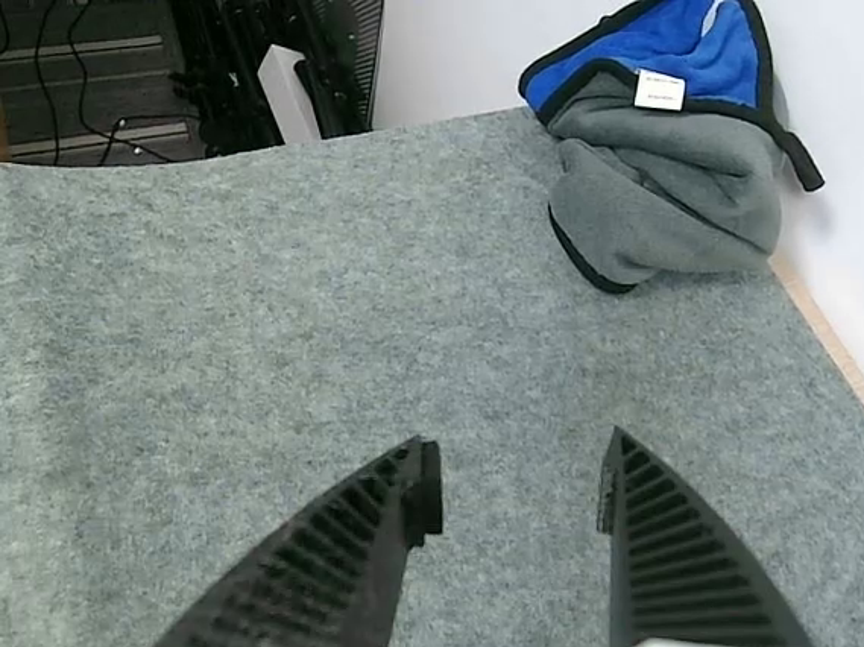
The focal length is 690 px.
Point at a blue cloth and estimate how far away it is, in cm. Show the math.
Location: (665, 41)
Endpoints: (569, 55), (758, 54)
Size in the image = sqrt((758 - 569)^2 + (55 - 54)^2) = 189 px
Real size ≈ 9.7 cm
Depth = focal length * real size / size in the image = 690 * 9.7 / 189 = 35.4 cm
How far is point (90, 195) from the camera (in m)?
0.364
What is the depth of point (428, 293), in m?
0.363
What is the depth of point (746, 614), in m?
0.089
